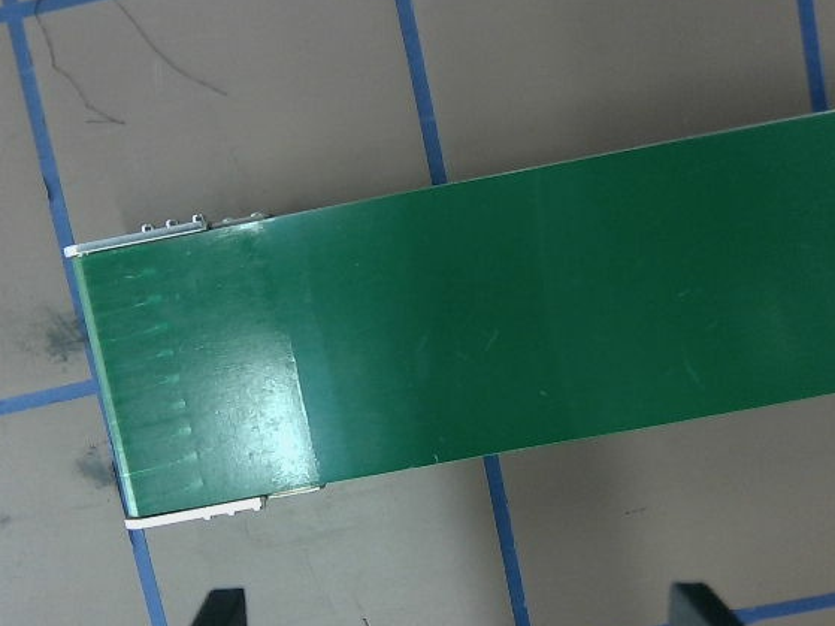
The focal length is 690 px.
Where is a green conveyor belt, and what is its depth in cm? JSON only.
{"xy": [678, 280], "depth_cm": 37.5}
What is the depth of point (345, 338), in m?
0.38
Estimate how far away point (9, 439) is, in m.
0.46
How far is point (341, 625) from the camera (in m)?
0.47
